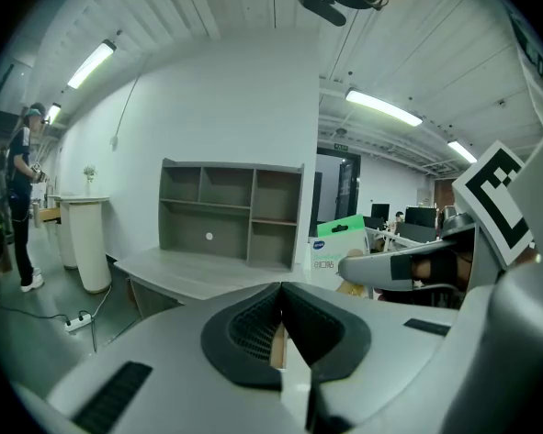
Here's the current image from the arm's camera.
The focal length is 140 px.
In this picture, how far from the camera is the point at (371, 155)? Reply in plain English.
From where the picture was taken, the point at (371, 155) is about 306.6 centimetres away.

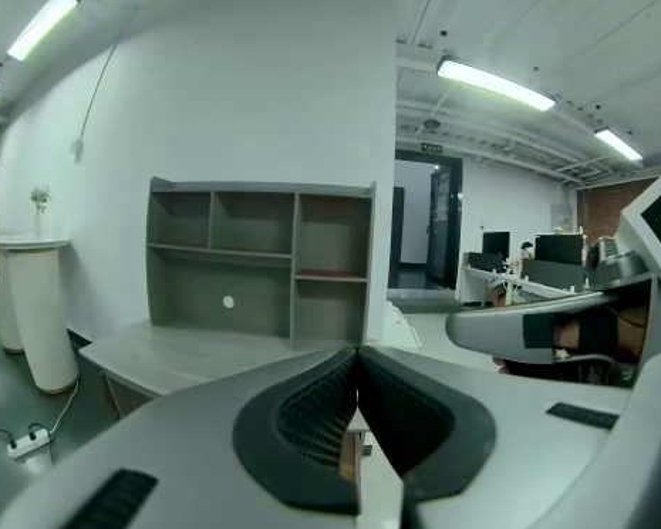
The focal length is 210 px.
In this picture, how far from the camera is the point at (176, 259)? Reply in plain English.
From where the picture was taken, the point at (176, 259) is about 82.7 centimetres away.

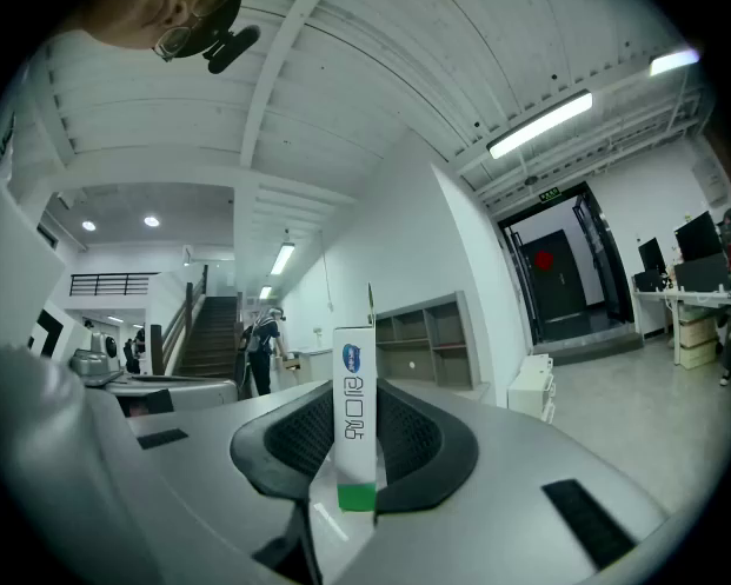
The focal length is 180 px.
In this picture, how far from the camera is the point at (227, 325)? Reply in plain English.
From where the picture was taken, the point at (227, 325) is about 361.6 centimetres away.

